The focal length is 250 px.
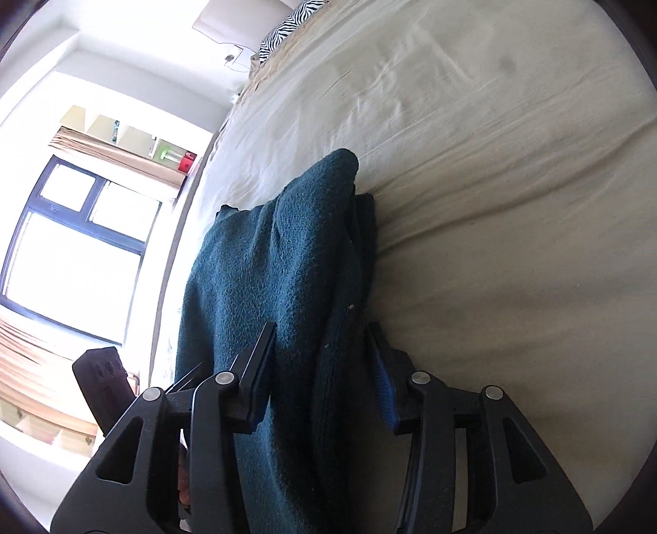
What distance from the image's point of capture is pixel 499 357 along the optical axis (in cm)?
7.5

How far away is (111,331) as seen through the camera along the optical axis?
1833 millimetres

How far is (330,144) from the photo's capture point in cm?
21.4

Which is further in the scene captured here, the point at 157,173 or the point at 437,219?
the point at 157,173

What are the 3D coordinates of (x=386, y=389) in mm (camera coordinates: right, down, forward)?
(21, 41, 76)

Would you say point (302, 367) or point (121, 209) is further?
point (121, 209)

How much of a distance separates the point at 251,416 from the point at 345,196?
10.5 cm

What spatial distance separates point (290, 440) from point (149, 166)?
297.7cm

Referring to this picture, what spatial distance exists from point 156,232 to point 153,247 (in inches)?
6.84

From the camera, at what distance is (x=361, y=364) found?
116mm

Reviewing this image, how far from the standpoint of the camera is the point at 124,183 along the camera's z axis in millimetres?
2109

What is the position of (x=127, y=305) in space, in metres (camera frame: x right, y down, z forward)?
(-2.001, 0.419, 2.017)

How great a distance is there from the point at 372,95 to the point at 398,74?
32mm

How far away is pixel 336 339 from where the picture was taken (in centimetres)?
10.1

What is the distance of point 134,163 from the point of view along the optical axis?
202.6cm

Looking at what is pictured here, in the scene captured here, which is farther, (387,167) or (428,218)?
(387,167)

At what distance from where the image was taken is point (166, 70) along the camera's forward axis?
1.519 meters
